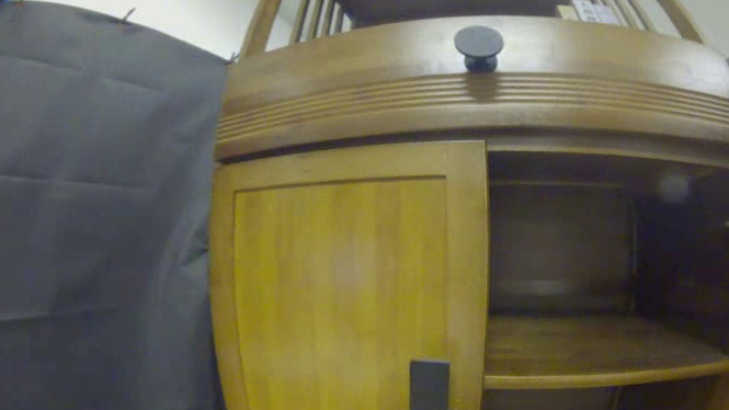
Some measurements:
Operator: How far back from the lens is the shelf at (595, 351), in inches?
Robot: 10.8 inches
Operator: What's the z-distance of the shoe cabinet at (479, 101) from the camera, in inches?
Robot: 11.2 inches
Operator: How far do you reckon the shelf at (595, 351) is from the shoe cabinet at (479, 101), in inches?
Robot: 12.0 inches
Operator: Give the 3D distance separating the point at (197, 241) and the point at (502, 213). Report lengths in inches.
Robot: 43.4 inches
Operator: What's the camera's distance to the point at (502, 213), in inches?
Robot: 23.9 inches
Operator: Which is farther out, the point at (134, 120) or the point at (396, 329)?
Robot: The point at (134, 120)
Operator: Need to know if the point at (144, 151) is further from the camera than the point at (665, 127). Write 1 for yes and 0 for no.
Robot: 1
